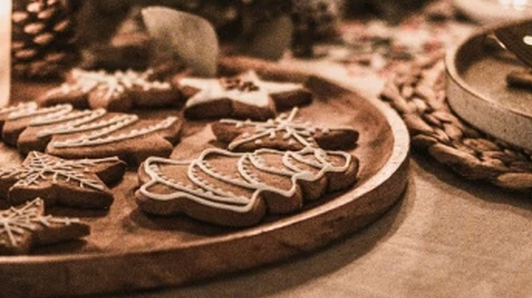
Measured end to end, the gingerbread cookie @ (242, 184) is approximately 95 millimetres.
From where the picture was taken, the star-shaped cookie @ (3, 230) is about 865 millimetres away.
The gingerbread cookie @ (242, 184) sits 903 millimetres from the camera.
